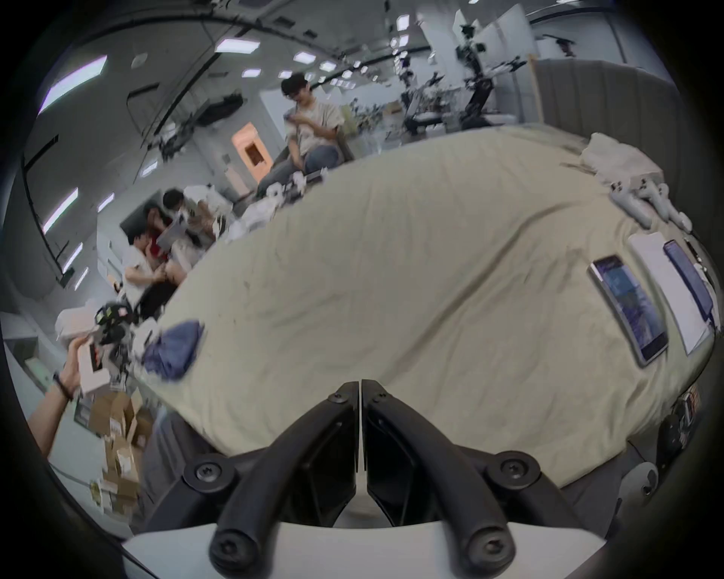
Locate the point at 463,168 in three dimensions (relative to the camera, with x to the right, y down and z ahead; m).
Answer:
(0.265, -0.319, 0.463)

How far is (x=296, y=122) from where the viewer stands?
1.16 metres

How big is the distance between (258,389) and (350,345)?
0.15 m

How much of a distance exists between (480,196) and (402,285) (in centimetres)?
26.1

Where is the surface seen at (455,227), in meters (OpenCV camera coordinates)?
(0.153, -0.103, 0.322)

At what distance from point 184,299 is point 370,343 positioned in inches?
34.43

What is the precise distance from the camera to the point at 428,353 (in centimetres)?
20.9

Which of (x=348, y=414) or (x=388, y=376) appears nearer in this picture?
(x=348, y=414)

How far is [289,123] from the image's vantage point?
1.16 meters

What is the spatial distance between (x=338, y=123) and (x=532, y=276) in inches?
65.24

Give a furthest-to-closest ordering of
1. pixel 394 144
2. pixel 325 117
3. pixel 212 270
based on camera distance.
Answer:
pixel 394 144 → pixel 325 117 → pixel 212 270

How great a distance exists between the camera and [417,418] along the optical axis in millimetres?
69

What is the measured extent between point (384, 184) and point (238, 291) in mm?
489

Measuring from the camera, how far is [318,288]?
351mm

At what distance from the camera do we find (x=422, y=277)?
0.28 metres

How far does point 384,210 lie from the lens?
1.473ft

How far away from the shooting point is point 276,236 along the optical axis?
614 mm

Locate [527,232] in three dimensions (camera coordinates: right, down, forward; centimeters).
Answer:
(24.8, -8.7, 25.3)

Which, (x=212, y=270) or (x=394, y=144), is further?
(x=394, y=144)

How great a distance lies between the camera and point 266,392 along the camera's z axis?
250 millimetres

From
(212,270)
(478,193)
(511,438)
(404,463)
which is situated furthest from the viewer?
(212,270)

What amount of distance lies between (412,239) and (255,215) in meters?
0.77

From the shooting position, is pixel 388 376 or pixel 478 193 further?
pixel 478 193
